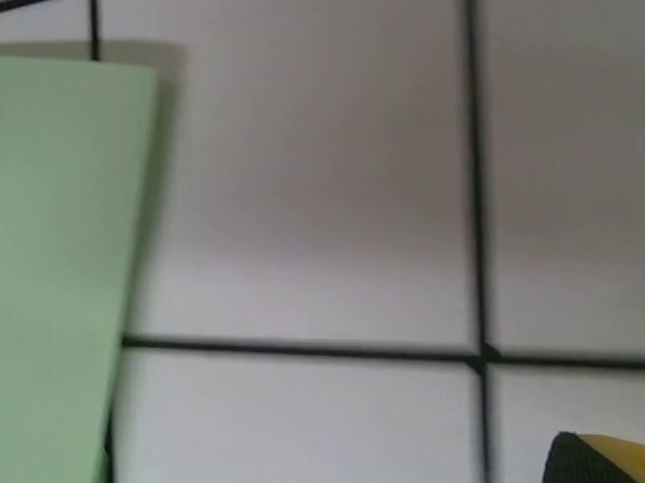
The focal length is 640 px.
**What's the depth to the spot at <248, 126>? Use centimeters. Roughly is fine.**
16 cm

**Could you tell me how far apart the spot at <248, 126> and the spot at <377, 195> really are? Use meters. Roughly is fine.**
0.04 m

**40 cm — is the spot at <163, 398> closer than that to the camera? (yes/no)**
yes

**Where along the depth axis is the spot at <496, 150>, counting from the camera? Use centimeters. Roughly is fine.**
14 cm

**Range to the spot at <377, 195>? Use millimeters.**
145 mm

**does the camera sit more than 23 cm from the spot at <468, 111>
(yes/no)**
no

